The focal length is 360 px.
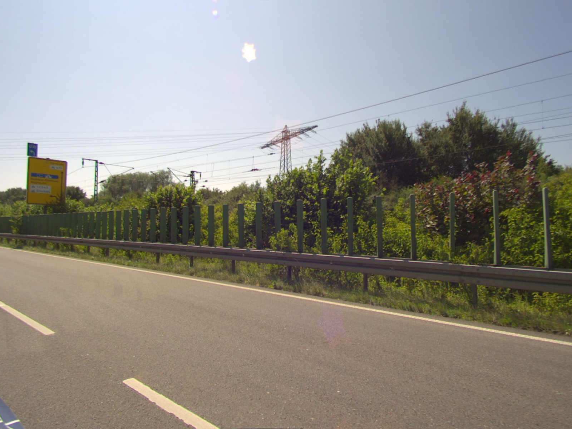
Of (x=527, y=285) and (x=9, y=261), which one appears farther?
(x=9, y=261)

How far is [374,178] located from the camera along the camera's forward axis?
1247 cm

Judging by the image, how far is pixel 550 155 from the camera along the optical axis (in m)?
33.9

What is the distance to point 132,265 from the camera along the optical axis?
12.0 m

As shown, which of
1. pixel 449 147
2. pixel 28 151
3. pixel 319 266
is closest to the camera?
pixel 319 266

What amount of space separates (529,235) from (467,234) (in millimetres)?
1406

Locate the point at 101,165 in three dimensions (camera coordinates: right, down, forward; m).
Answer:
(-20.17, -5.21, 37.93)

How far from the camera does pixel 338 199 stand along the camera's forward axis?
469 inches

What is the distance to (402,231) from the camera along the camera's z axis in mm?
10067

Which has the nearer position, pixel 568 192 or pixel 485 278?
pixel 485 278

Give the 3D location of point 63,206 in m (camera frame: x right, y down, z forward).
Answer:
(-16.04, -0.54, 24.86)

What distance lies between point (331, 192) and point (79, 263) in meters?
9.45

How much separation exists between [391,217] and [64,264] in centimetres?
1145

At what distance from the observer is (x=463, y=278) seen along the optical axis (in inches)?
234

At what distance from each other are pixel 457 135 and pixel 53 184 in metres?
36.2

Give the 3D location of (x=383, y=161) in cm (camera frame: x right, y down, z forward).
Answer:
(1092, -582, 4091)

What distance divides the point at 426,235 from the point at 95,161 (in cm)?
3752

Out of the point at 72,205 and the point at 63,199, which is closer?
the point at 63,199

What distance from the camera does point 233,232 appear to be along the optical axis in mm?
14313

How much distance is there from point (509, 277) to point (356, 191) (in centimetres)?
658

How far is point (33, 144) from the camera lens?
2385 cm

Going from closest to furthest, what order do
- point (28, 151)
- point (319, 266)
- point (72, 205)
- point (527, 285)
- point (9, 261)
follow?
1. point (527, 285)
2. point (319, 266)
3. point (9, 261)
4. point (28, 151)
5. point (72, 205)

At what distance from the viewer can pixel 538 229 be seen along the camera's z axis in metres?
7.94
